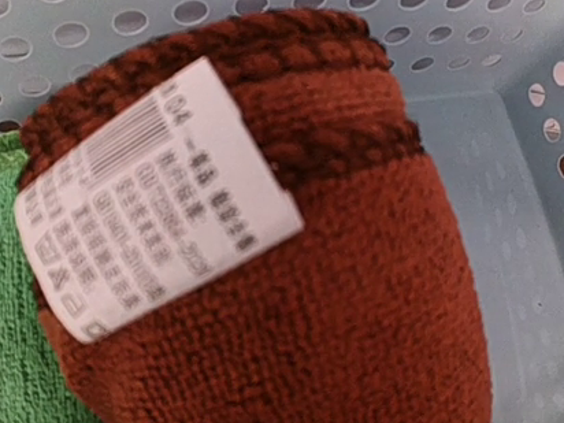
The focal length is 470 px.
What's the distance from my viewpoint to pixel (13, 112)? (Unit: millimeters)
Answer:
114
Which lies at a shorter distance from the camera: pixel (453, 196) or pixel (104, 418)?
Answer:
pixel (104, 418)
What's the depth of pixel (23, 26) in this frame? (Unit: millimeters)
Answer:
90
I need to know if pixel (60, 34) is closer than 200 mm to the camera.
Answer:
yes
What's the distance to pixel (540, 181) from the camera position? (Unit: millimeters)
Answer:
155
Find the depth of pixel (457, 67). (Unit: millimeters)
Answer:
149
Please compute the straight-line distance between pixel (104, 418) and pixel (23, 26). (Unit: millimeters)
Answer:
85
